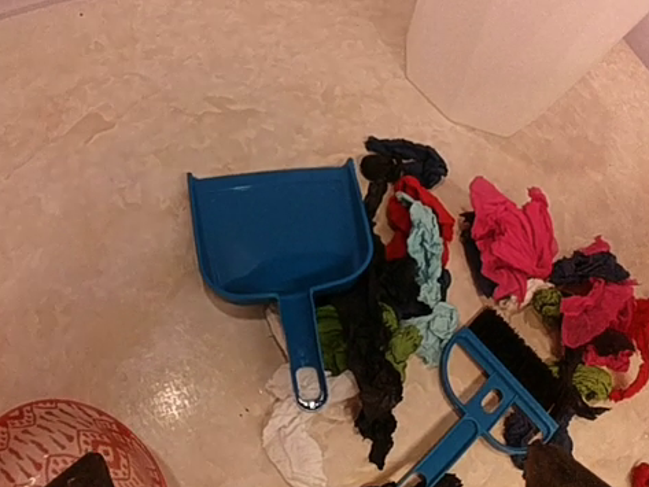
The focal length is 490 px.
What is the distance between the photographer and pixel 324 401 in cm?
26.7

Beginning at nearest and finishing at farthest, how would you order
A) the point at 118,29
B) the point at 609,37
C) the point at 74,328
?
the point at 74,328 → the point at 609,37 → the point at 118,29

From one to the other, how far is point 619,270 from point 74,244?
0.435 metres

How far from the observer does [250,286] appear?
325 millimetres

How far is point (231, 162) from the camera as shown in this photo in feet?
1.221

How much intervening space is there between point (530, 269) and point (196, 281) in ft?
0.804

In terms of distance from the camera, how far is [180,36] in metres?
0.425

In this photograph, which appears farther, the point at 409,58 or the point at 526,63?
the point at 409,58

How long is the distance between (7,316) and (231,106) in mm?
246

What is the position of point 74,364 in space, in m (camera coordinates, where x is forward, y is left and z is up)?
(0.279, 0.161, -0.078)

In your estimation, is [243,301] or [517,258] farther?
[517,258]

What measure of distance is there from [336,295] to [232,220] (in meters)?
0.094

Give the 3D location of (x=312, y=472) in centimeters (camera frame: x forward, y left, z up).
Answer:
(27.8, 0.7, -14.2)

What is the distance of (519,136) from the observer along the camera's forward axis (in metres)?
0.461

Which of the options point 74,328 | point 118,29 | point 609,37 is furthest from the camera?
point 118,29

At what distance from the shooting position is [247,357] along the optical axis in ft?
1.009

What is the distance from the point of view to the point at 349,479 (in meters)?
0.284

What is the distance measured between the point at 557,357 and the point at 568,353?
0.048ft

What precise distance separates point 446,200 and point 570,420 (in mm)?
206

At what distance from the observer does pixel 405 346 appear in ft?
0.986

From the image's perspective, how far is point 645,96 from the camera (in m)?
0.579

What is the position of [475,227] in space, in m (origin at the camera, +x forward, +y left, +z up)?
(0.357, -0.114, 0.012)

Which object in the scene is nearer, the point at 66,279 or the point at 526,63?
the point at 66,279
